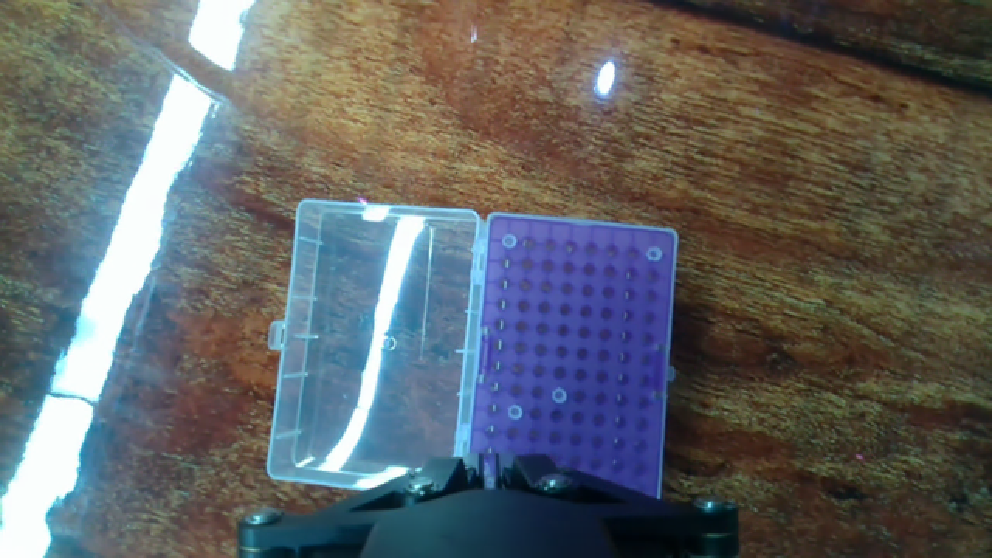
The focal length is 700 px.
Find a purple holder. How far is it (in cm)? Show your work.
Position in the image: (580, 273)
Edges: (481, 346), (668, 362)
Size in pixels = √((668 - 481)² + (362 - 346)²) = 188 px
Actual size ≈ 7.9 cm
Distance = focal length × actual size / size in pixels = 700 × 7.9 / 188 = 29.4 cm
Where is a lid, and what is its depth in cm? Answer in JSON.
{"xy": [374, 338], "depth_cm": 33.8}
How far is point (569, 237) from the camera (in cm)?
29.9
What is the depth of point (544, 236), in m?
0.299
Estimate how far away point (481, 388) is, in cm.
29.3
